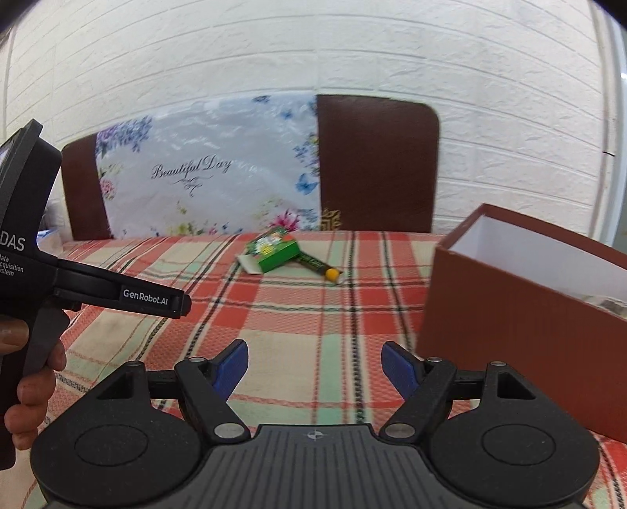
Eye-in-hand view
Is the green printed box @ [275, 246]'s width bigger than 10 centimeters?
no
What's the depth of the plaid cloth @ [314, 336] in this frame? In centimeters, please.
Looks like 26.7 centimeters.
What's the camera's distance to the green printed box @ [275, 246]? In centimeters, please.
39.4 centimeters or so.
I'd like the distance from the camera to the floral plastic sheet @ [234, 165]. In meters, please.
It's roughly 0.480 meters from the lens.
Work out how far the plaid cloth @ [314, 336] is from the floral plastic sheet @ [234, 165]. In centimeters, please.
Around 36.4 centimeters, point to point.
